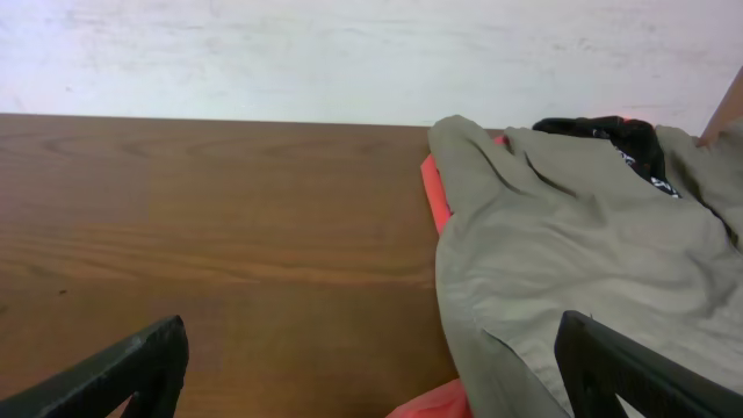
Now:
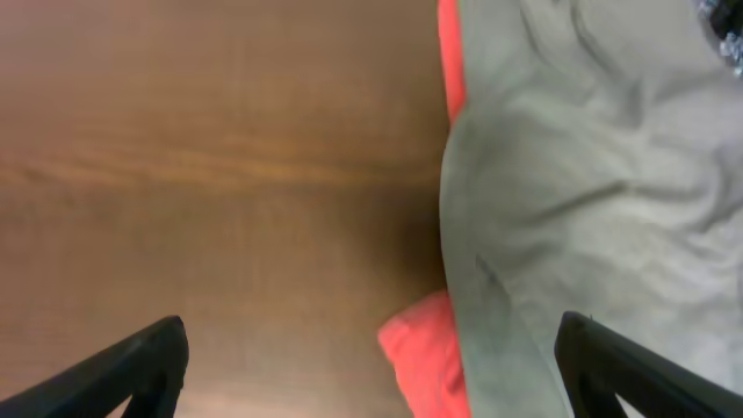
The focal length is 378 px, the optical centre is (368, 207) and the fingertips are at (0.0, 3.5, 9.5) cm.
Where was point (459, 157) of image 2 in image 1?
[449, 253]
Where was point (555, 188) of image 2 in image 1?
[546, 275]
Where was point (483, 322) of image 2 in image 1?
[498, 390]
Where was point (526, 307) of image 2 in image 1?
[543, 369]
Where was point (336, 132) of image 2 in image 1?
[335, 245]
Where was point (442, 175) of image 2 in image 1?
[437, 268]
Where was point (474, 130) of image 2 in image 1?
[460, 234]
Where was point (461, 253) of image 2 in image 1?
[464, 328]
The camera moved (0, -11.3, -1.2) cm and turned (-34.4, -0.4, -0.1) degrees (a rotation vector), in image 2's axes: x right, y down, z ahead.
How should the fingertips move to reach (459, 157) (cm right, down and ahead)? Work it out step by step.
Same point in image 1: (449, 253)
Lens distortion: small
Corrected for the turn = (449, 253) rotated by (34.4, 0.4, 0.1) degrees = (462, 11)
Disparity in y = 11 - 157 = -146 px
Pixels from centre = 11 - 207 = -196 px
Depth = (focal length * move down - pixels from centre * move ahead) / disparity = (378 * (-11.3) - (-196) * (-1.2)) / (-146) = (-4271.4 - 235.2) / (-146) = -4506.6 / (-146) = 30.9 cm
Right of the camera = (x - centre x) * depth / focal length = (459 - 368) * 30.9 / 378 = 7.4 cm
Down from the camera = (y - centre y) * depth / focal length = (157 - 207) * 30.9 / 378 = -4.1 cm
From the fingertips = (right, down, depth) - fingertips = (7.4, -4.1, 30.9) - (0.0, 3.5, 9.5) = (7.4, -7.6, 21.4) cm
Between the fingers? no
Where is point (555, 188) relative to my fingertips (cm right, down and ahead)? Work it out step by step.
Same point in image 1: (546, 275)
Lens distortion: small
Corrected for the turn = (546, 275) rotated by (34.4, 0.4, 0.1) degrees = (564, 37)
Disparity in y = 37 - 188 = -151 px
Pixels from centre = 37 - 207 = -170 px
Depth = (focal length * move down - pixels from centre * move ahead) / disparity = (378 * (-11.3) - (-170) * (-1.2)) / (-151) = (-4271.4 - 204) / (-151) = -4475.4 / (-151) = 29.6 cm
Right of the camera ~ 14.8 cm
Down from the camera ~ -1.5 cm
From the fingertips = (right, down, depth) - fingertips = (14.8, -1.5, 29.6) - (0.0, 3.5, 9.5) = (14.8, -5.0, 20.1) cm
Between the fingers? no
